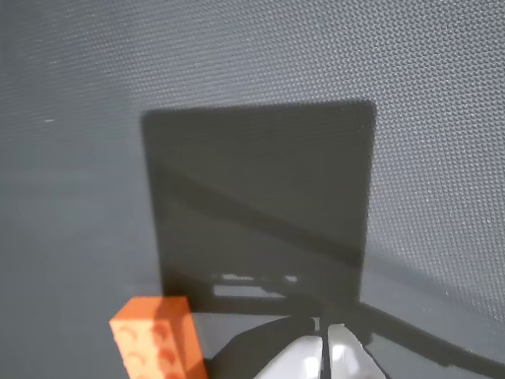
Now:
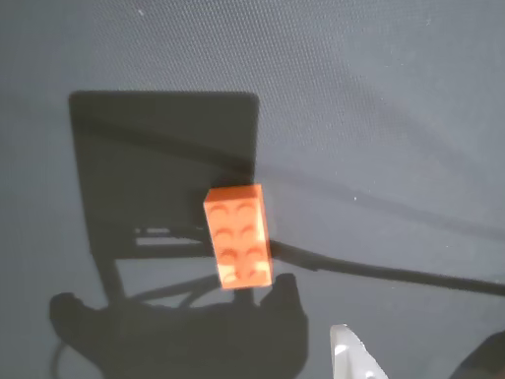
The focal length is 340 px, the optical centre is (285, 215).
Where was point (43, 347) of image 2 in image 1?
out of view
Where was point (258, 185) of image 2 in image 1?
moved
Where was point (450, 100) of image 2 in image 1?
[387, 195]
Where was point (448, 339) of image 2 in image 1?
out of view
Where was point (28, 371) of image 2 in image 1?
out of view
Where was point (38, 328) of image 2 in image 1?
out of view
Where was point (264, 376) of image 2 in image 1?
out of view
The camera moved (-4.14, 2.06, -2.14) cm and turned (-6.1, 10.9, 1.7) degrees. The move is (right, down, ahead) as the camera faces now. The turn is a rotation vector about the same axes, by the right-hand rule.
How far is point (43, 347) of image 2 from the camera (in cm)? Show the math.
In image 1: out of view, so can't triangulate
Estimated depth ≈ 14.8 cm
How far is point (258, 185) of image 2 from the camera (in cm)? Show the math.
In image 1: it moved, so can't triangulate
Estimated depth ≈ 11.4 cm
